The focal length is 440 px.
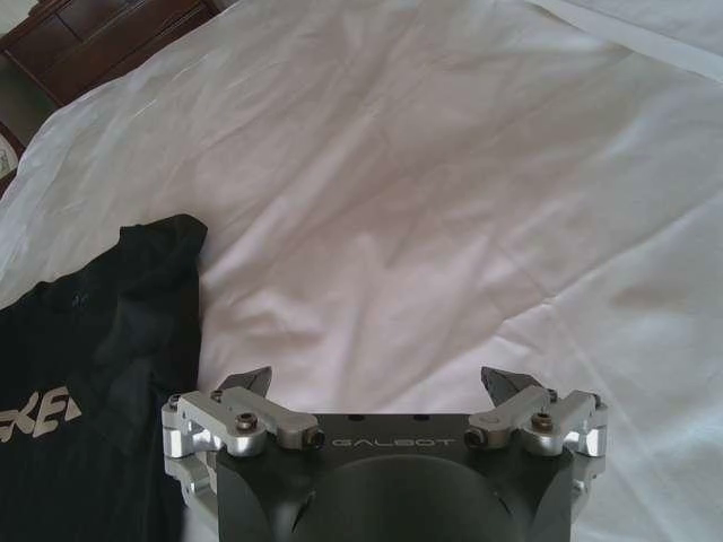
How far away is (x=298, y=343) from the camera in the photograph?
1.098 feet

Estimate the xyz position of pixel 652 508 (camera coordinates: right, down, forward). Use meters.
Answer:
(0.127, 0.101, 0.189)

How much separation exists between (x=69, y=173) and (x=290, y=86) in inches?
22.49

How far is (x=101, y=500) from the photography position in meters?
0.337

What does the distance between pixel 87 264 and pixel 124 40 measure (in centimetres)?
259.7

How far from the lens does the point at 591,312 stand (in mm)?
246

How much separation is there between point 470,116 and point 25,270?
704 mm

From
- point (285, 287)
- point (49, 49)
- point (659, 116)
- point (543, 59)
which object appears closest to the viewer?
point (659, 116)

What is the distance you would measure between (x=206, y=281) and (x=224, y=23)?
39.99 inches

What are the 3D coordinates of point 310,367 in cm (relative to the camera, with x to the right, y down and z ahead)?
(-3.4, 6.7, 32.0)

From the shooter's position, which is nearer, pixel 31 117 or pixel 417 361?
pixel 417 361

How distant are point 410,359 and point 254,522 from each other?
0.199 metres

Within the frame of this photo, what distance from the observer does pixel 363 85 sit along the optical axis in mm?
564

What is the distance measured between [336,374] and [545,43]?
1.256 ft

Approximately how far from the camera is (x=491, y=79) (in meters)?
0.437

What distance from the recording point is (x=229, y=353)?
1.184 feet

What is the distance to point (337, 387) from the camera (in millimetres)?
303

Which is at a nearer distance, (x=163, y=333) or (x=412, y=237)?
(x=412, y=237)

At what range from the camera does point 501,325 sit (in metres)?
0.270

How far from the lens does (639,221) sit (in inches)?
10.25

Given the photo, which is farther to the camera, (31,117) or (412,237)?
(31,117)

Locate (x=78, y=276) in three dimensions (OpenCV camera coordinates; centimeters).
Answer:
(-36.8, 0.2, 57.8)

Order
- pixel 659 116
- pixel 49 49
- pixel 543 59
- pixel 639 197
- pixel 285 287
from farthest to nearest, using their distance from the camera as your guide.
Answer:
pixel 49 49 → pixel 543 59 → pixel 285 287 → pixel 659 116 → pixel 639 197
